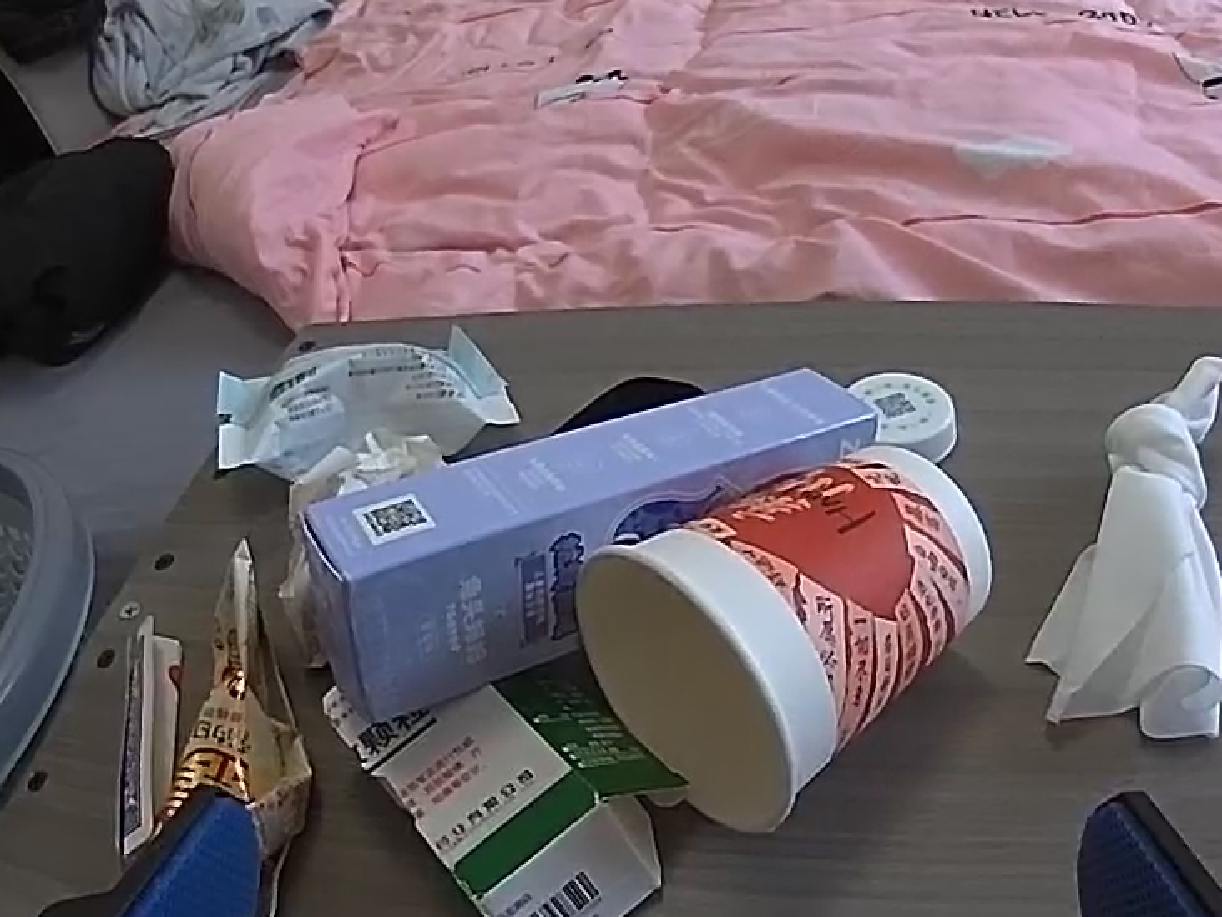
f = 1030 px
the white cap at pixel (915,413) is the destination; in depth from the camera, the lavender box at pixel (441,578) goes farther
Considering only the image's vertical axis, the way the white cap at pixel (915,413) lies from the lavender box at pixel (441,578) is up.
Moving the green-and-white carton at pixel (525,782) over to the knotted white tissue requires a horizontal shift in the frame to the right.
